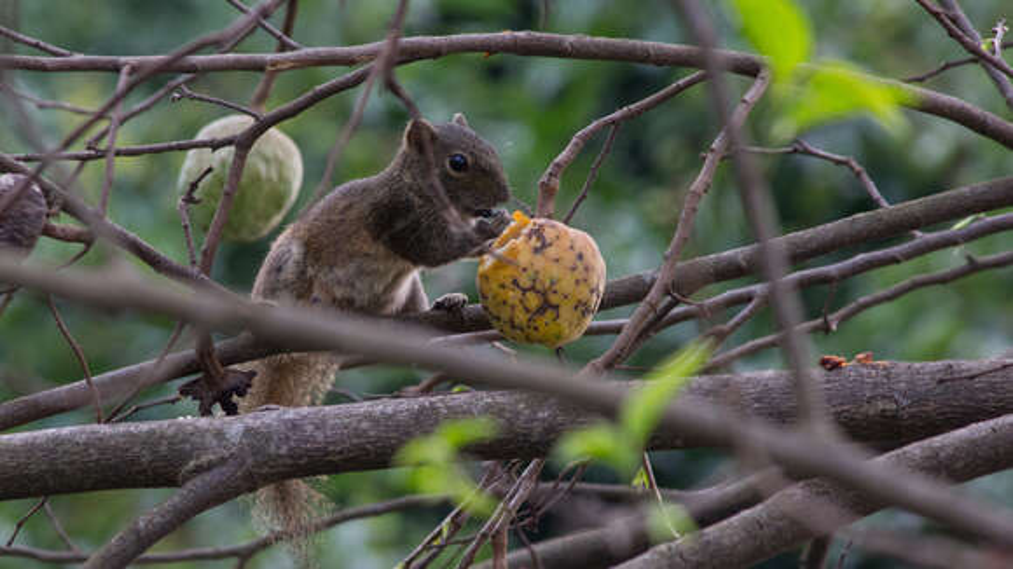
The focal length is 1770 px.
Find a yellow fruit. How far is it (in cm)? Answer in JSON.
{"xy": [542, 281], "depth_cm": 87.3}
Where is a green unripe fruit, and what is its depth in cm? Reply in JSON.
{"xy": [254, 185], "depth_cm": 110.5}
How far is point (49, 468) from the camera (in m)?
0.824
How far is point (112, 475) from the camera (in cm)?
83.0
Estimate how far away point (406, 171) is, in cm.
126.8
